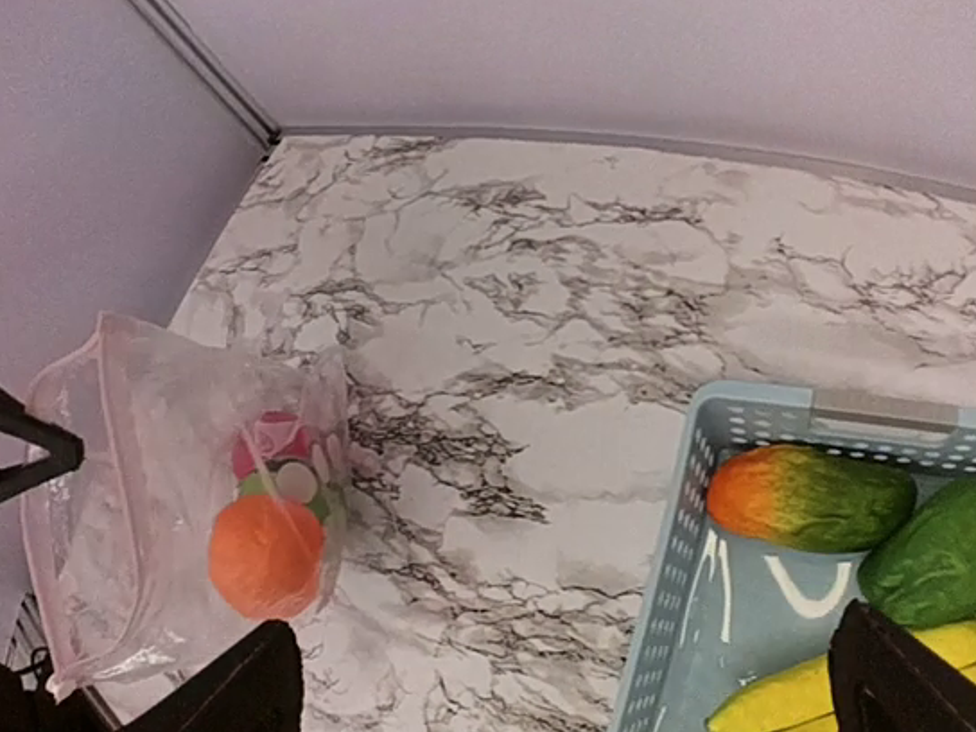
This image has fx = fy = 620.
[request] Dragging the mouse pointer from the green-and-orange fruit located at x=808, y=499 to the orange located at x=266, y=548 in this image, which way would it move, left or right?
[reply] Left.
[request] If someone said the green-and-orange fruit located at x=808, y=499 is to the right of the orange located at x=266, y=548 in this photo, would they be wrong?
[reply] No.
